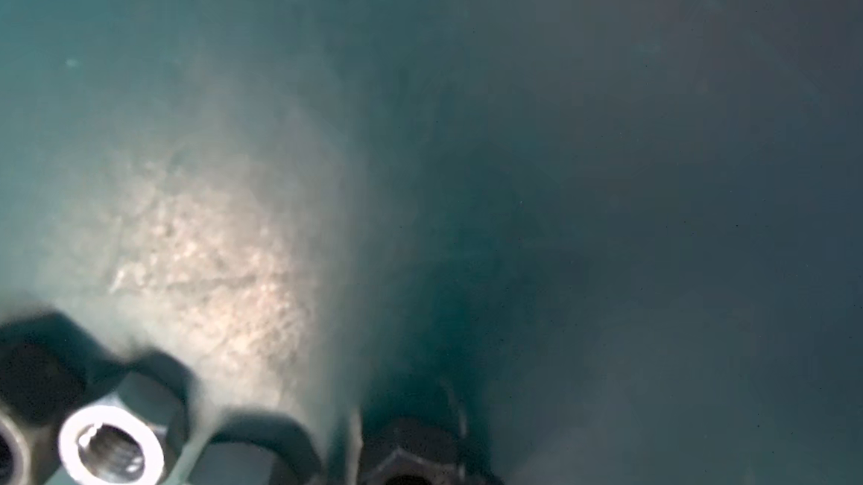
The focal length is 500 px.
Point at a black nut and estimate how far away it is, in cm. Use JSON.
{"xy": [410, 464], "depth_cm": 8.7}
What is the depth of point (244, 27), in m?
0.075
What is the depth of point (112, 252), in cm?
8.6
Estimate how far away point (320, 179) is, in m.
0.081
